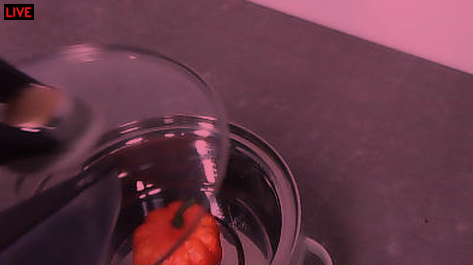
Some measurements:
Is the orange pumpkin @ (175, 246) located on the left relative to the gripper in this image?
Yep
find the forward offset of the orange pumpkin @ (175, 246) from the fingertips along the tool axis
25 centimetres
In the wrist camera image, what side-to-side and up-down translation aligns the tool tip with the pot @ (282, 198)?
Left 2 centimetres, down 21 centimetres
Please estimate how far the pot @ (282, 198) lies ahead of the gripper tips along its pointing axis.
30 centimetres
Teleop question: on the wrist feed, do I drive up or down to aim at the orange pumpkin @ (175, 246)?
Down
